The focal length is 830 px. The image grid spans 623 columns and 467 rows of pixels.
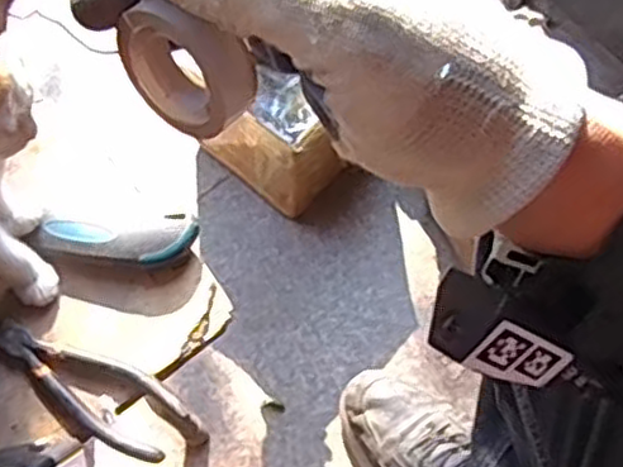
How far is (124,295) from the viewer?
0.554 meters

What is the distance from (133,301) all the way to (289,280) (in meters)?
0.357

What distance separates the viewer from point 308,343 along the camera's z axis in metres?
0.868

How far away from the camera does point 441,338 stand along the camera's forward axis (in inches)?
11.62

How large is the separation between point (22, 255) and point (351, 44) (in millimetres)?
378

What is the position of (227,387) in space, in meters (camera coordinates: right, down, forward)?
(-0.088, 0.155, 0.840)

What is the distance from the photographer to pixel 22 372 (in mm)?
525

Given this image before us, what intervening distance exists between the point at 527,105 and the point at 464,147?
2.0 cm

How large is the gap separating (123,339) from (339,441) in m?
0.346

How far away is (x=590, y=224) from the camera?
26.7 centimetres

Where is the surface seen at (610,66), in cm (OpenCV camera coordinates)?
(41.2, -23.5, 118.8)

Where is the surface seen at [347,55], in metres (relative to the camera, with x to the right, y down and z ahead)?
(0.009, -0.046, 0.211)

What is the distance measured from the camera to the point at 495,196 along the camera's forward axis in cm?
24.6

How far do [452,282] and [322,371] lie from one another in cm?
57.1

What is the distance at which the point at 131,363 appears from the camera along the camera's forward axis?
53.1cm

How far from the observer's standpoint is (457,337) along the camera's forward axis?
291mm

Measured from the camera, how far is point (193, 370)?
841 mm
